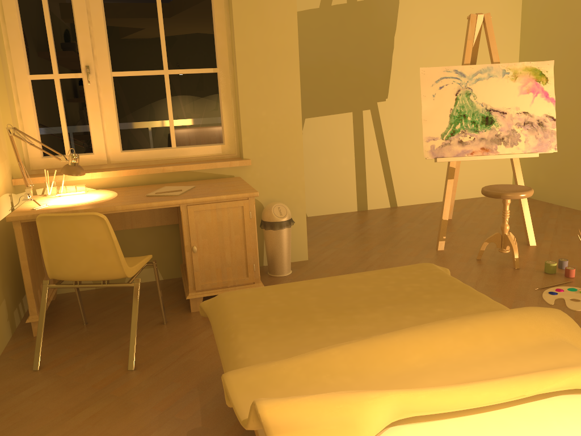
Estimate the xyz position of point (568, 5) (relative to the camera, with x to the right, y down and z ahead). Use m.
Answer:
(2.74, -2.09, 4.95)

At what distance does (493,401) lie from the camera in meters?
1.37

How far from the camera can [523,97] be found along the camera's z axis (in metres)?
3.96

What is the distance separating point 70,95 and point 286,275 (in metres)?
1.96

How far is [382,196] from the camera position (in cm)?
561

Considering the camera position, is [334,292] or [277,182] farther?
[277,182]

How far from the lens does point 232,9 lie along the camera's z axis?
3.45 meters

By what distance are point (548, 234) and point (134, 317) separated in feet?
11.6

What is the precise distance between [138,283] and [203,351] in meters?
0.49

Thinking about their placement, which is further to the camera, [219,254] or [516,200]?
[516,200]

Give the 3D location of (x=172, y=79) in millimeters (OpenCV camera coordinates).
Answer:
(-841, -987, 3593)

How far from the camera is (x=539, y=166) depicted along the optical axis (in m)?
5.57

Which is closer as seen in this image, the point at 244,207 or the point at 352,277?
the point at 352,277

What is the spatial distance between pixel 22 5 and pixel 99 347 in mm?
2252

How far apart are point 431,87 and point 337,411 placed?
3.25 metres

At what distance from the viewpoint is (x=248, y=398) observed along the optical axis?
1.46 meters

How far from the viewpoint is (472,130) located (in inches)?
156

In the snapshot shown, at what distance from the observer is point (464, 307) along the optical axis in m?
1.99

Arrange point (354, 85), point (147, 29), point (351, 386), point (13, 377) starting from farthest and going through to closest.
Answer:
point (354, 85) → point (147, 29) → point (13, 377) → point (351, 386)

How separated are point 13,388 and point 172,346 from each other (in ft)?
2.49

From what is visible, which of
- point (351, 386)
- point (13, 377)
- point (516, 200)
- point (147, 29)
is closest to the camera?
point (351, 386)

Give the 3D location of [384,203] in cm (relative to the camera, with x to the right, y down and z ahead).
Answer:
(106, -16, 564)

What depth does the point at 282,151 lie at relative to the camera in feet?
12.3
